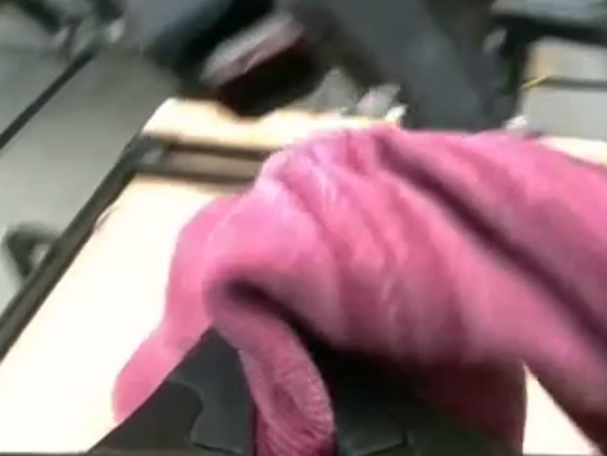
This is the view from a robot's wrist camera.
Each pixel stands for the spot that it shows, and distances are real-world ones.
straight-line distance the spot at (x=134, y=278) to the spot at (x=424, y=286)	57.6 cm
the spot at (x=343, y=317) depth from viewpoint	8.5 cm
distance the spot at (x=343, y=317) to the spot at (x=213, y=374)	2.0 cm
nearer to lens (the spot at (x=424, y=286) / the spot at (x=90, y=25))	the spot at (x=424, y=286)
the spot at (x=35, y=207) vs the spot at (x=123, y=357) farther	the spot at (x=35, y=207)
